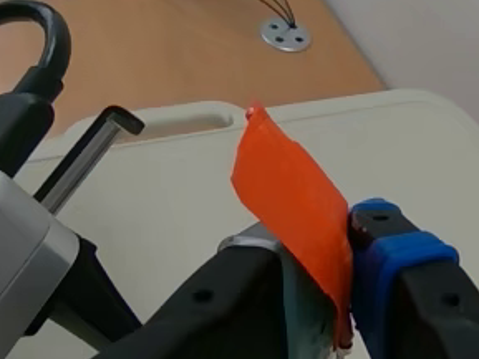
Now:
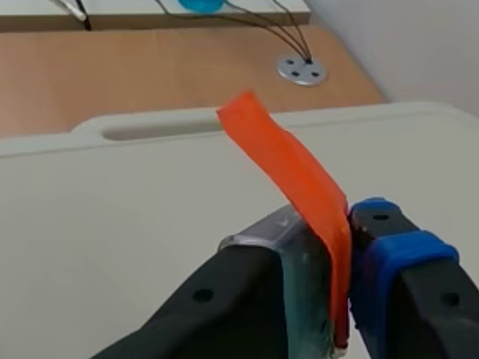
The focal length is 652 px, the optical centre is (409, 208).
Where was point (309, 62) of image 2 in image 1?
[292, 26]
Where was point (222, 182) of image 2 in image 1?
[215, 183]
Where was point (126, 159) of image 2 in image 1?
[122, 162]
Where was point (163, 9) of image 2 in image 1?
out of view
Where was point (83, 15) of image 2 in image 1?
out of view
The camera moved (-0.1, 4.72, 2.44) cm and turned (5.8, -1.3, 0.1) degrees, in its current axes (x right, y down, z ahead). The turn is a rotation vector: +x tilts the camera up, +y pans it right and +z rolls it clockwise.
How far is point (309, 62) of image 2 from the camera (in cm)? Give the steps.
In image 1: (292, 26)
Lens distortion: small
Corrected for the turn = (292, 26) rotated by (-5.8, 1.3, -0.1) degrees = (309, 96)
Disparity in y = 96 - 62 = 34 px
Pixels from centre = 96 - 208 = -112 px
Depth = (focal length * move down - pixels from centre * move ahead) / disparity = (652 * 4.72 - (-112) * 2.44) / 34 = (3077.44 - (-273.28)) / 34 = 3350.72 / 34 = 98.6 cm
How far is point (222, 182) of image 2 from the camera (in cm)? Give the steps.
In image 1: (215, 183)
Lens distortion: small
Corrected for the turn = (215, 183) rotated by (-5.8, 1.3, -0.1) degrees = (231, 249)
Disparity in y = 249 - 182 = 67 px
Pixels from centre = 249 - 208 = 41 px
Depth = (focal length * move down - pixels from centre * move ahead) / disparity = (652 * 4.72 - 41 * 2.44) / 67 = (3077.44 - 100.04) / 67 = 2977.4 / 67 = 44.4 cm
